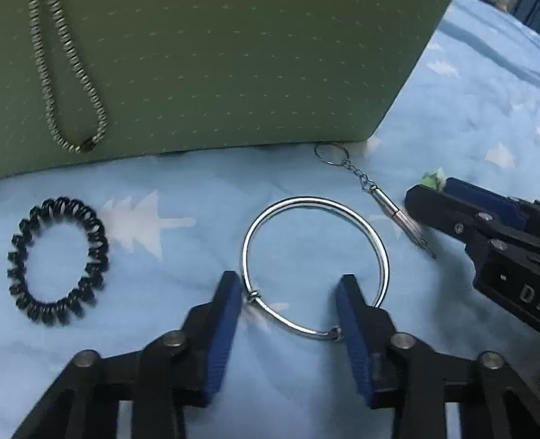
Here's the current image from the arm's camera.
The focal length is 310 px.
what depth is the surface at (488,331) at
a: 19 cm b: 12 cm c: 7 cm
b

what depth is the surface at (107,323) at
a: 21 cm b: 10 cm
b

what depth is the surface at (339,318) at
a: 11 cm b: 24 cm
a

what depth is the surface at (469,21) at
a: 38 cm b: 75 cm c: 19 cm d: 149 cm
a

what depth is the surface at (183,35) at
a: 2 cm b: 5 cm c: 3 cm d: 9 cm
d

what depth is the surface at (530,131) at
a: 23 cm b: 47 cm
a

Can you tell how far the surface at (357,185) is from the camera?
a: 15 cm b: 10 cm
a

